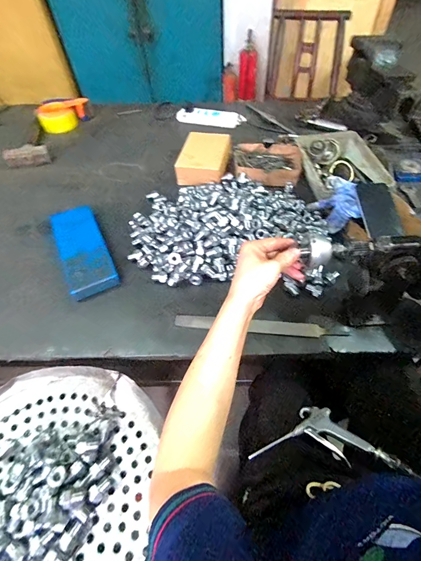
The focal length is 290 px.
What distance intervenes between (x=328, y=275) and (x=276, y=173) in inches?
12.89

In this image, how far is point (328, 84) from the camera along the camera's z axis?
164.5cm

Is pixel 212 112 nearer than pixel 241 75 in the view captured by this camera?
Yes

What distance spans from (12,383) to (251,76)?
2.365 m

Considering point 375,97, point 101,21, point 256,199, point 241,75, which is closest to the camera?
point 256,199

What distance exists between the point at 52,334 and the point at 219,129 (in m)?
0.816

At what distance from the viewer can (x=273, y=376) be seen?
63.4 centimetres

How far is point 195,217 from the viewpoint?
0.589 m

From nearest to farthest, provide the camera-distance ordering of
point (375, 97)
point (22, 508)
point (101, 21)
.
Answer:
point (22, 508) < point (375, 97) < point (101, 21)

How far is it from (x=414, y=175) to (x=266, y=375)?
65.4 centimetres

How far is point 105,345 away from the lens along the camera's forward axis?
524 millimetres

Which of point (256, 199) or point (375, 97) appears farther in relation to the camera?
point (375, 97)

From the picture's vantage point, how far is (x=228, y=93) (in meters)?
2.195

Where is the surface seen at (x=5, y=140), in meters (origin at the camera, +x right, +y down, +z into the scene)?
(-0.698, -0.481, 1.005)

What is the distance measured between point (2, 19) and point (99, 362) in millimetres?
2505

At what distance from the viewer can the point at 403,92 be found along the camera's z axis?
855 mm

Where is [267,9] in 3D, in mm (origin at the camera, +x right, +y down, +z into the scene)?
(383, -1840, 1871)

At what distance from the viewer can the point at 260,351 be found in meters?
0.506

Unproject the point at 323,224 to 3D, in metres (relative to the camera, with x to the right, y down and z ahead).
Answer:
(0.259, -0.129, 0.655)

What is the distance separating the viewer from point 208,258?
0.573 metres

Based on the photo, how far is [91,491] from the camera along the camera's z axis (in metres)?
0.432

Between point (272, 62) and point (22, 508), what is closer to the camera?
point (22, 508)

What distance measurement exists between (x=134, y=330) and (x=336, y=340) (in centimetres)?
35.6
